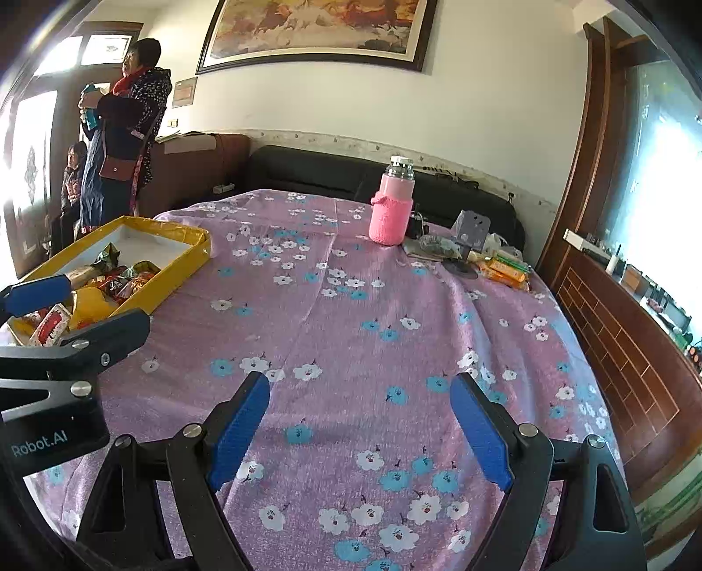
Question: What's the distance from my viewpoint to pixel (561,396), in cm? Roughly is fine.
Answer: About 24 cm from the camera.

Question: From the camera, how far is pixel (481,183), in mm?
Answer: Close to 1498 mm.

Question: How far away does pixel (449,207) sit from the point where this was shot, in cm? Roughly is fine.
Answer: 145 cm, roughly.

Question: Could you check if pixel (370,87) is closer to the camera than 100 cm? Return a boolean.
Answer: false

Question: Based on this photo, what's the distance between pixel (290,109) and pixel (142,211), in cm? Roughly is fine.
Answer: 121 cm or so.

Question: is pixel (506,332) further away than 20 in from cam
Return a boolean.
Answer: false

